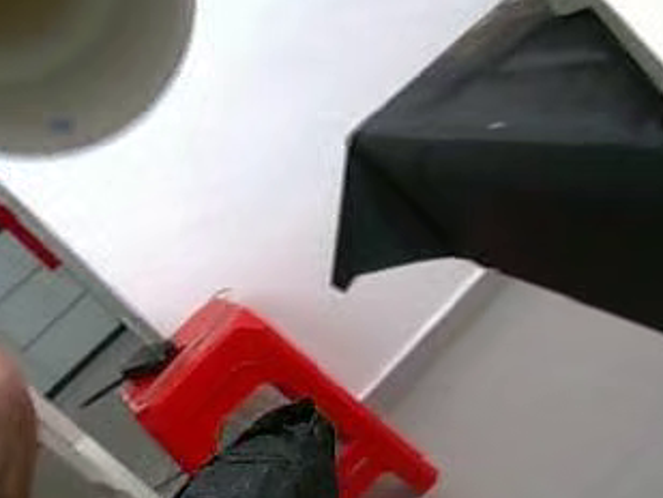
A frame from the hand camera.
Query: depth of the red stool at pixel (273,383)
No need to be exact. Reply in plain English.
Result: Roughly 56 inches from the viewpoint.
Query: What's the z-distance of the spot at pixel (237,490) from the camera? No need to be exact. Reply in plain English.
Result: I'd say 3 inches.
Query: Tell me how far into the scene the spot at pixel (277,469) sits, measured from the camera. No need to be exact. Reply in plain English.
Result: 3 inches.
